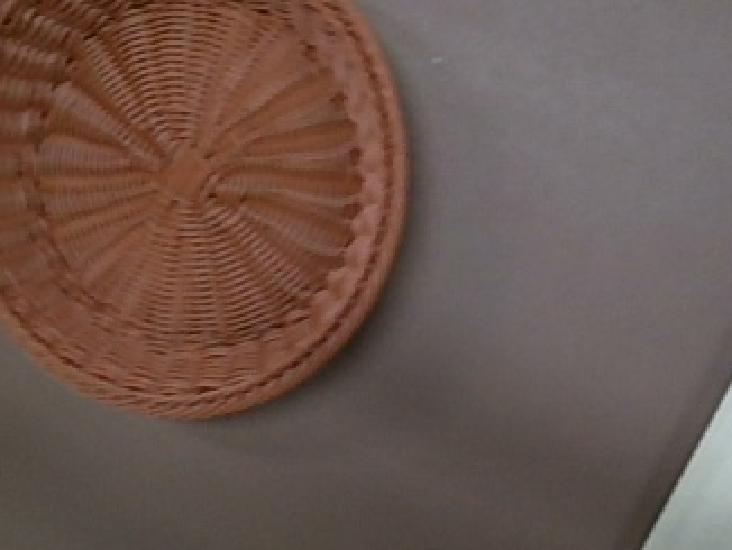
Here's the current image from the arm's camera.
The spot at pixel 286,510 vs the spot at pixel 391,104, which is nearer the lens? Answer in a sentence.

The closer one is the spot at pixel 391,104.

Please verify whether the lens is less than 1000 millimeters from the spot at pixel 75,180. Answer yes or no.

Yes

Kindly provide the distance between the spot at pixel 75,180 and the spot at pixel 391,104. Tell me briefly.

About 229 millimeters apart.

Along the viewing direction, how far away is the spot at pixel 46,46? Tell me briefly.

Looks like 565 millimeters.

Using depth, how far is the spot at pixel 302,346 from the spot at pixel 32,176? Tell me briefly.

About 221 millimeters apart.

Straight-line distance, the spot at pixel 46,46 to the spot at pixel 286,510? Answer in a sentence.

The distance is about 335 millimeters.

Let me know the depth of the spot at pixel 302,346. Tell me briefly.

Somewhere near 520 millimeters.

